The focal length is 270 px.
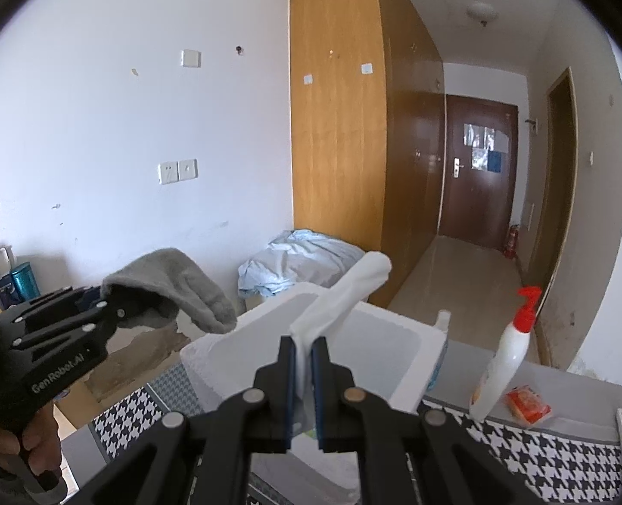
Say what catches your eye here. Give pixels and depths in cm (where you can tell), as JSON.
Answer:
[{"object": "grey cloth", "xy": [173, 280], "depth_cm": 15.1}, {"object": "white cloth", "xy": [345, 293]}, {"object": "lotion bottle", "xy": [507, 357], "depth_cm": 22.8}, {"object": "desk", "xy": [561, 452]}, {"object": "white bin", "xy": [410, 370], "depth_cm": 17.8}]

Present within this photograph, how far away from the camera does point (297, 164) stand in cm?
152.7

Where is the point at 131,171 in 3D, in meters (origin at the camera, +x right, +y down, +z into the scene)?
(-0.668, -0.321, 0.795)

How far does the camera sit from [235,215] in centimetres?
128.6

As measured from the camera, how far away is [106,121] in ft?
2.119

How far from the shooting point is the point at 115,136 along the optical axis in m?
0.697

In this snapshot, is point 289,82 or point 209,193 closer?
point 209,193

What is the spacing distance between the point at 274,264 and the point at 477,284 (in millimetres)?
1958

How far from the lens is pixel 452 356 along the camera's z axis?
38.8 centimetres

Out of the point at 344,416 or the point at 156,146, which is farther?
the point at 156,146

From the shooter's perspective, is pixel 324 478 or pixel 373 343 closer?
pixel 324 478

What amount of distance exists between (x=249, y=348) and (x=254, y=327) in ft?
0.070

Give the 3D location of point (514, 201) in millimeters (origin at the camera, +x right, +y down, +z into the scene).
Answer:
(2690, -741, 2685)

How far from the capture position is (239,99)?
1113 mm

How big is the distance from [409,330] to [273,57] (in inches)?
61.27

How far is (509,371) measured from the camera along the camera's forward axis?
0.226 m

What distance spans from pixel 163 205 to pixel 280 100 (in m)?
0.889

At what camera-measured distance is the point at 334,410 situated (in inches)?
2.70
